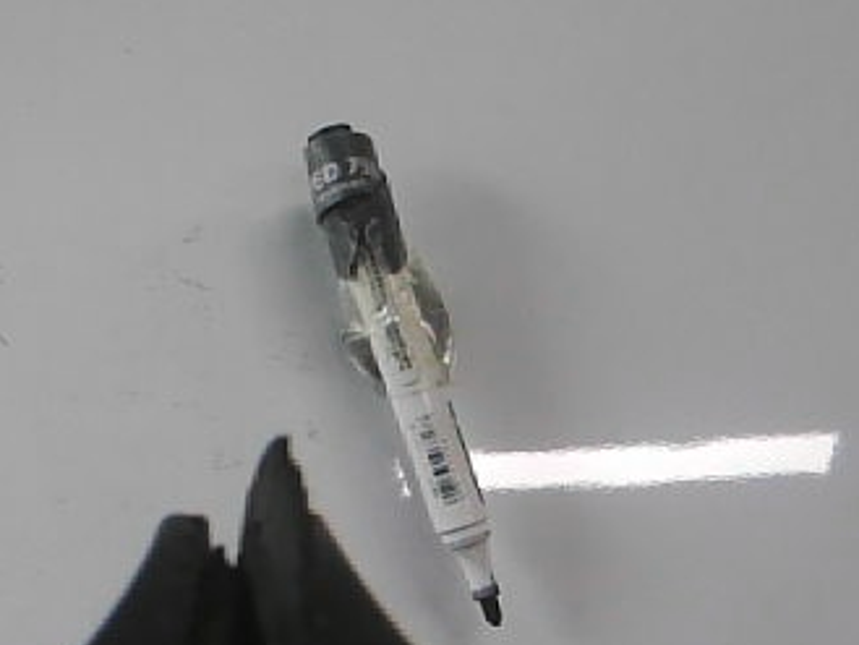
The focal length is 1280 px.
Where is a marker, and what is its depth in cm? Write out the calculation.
Position in the image: (382, 280)
Opposite edges: (327, 129), (497, 589)
Size in the image = √((497 - 327)² + (589 - 129)²) = 490 px
Actual size ≈ 12.9 cm
Distance = focal length × actual size / size in the image = 1280 × 12.9 / 490 = 33.7 cm
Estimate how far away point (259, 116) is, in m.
0.376
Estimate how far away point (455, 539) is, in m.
0.328
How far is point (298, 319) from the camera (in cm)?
36.3
